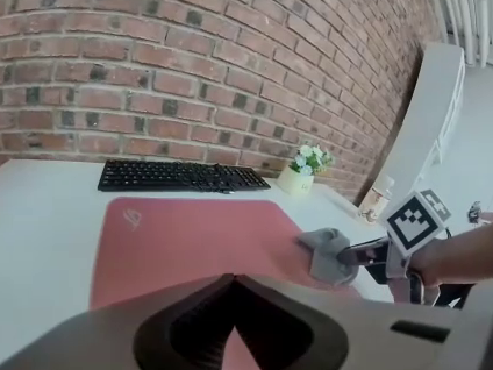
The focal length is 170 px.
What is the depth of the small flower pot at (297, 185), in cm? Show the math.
True size ≈ 10.8 cm
Opposite edges: (279, 177), (309, 187)
Apparent size = √((309 − 279)² + (187 − 177)²) = 32 px
Distance from the camera = focal length × true size / apparent size = 170 × 10.8 / 32 = 57.4 cm
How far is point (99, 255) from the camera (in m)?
0.20
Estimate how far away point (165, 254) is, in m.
0.24
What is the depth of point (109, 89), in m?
0.33
